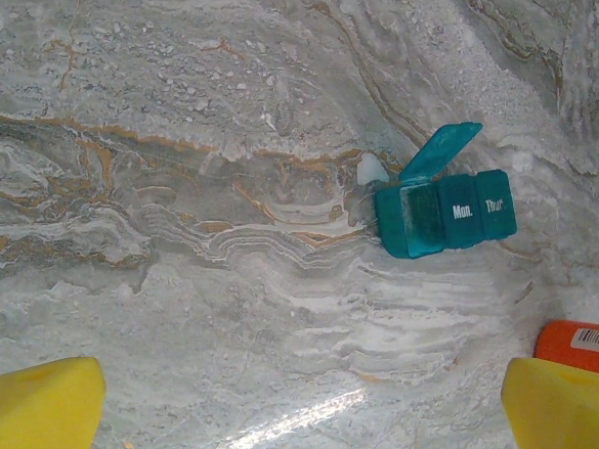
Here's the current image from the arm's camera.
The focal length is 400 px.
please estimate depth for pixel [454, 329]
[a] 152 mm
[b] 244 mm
b
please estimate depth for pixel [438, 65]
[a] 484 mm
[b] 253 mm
b
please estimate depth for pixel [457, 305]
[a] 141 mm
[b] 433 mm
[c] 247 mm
c
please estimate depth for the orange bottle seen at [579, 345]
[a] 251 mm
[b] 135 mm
a
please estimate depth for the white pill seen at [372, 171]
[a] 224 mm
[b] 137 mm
a
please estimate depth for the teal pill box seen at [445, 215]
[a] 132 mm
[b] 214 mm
b
